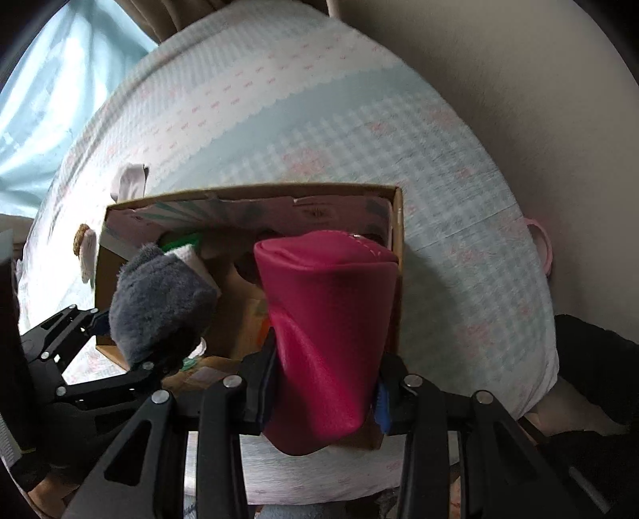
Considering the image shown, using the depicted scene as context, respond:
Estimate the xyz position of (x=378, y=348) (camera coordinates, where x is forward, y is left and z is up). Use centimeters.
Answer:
(8.2, -2.1, -2.7)

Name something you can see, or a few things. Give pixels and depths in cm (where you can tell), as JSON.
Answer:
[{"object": "wall", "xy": [519, 60]}, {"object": "grey pouch", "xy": [160, 308], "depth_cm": 11.8}, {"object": "magenta leather pouch", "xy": [328, 327], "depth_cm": 7.8}, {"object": "pink ring", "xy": [543, 244]}]

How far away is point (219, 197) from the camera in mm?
165

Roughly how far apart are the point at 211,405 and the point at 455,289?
0.763 ft

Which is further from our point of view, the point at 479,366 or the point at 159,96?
the point at 159,96

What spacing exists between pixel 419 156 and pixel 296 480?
1.368 feet

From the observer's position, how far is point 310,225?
19.7 centimetres

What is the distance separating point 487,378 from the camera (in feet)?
0.66

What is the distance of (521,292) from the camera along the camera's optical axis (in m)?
0.20

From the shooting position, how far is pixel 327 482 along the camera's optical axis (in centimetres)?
21.7

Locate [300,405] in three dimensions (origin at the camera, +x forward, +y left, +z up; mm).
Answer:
(83, 7, -50)

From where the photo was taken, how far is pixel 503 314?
8.09 inches

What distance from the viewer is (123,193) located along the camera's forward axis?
31.7 centimetres

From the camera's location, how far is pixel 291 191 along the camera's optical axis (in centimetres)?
15.1

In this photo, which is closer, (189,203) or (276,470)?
(189,203)

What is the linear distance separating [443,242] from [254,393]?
0.734 ft

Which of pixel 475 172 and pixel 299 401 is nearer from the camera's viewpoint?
pixel 299 401

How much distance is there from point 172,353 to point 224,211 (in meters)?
0.12
